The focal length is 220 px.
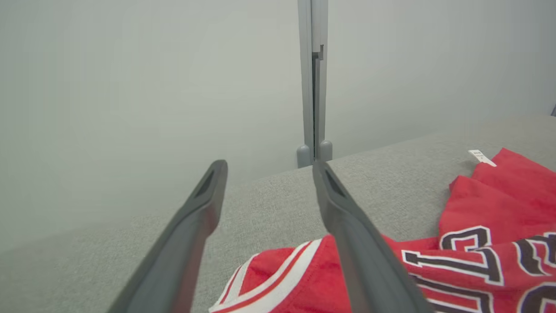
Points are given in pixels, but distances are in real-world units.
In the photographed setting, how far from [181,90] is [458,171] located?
52.1cm

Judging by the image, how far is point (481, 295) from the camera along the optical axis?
145 millimetres

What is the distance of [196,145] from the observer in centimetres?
55.9

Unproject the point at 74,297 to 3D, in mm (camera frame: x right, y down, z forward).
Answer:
(-196, 136, 206)

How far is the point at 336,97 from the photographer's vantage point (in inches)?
23.49

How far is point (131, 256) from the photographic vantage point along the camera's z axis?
240mm

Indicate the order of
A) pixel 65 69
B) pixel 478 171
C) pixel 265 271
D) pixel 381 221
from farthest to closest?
1. pixel 65 69
2. pixel 478 171
3. pixel 381 221
4. pixel 265 271

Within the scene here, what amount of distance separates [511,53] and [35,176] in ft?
4.485

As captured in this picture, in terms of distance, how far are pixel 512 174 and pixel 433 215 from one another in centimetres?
11.6

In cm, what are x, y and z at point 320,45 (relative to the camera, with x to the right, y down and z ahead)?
(10.0, -26.0, 52.0)

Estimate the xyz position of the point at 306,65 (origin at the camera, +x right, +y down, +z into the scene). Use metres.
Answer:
(0.070, -0.220, 0.536)

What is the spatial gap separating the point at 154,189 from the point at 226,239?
1.444 feet

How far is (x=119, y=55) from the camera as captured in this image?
427mm

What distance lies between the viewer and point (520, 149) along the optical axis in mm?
327

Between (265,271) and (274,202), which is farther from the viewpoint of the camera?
(274,202)

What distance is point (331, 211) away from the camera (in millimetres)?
81

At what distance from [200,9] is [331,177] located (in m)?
0.477

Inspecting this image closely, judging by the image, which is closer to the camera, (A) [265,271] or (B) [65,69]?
(A) [265,271]

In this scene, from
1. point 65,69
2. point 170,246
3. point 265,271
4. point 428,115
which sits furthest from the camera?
point 428,115

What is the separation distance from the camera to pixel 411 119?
2.295 feet

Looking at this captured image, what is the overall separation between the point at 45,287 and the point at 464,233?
0.407 metres

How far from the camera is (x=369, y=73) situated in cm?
58.6

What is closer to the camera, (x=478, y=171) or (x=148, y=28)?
(x=478, y=171)
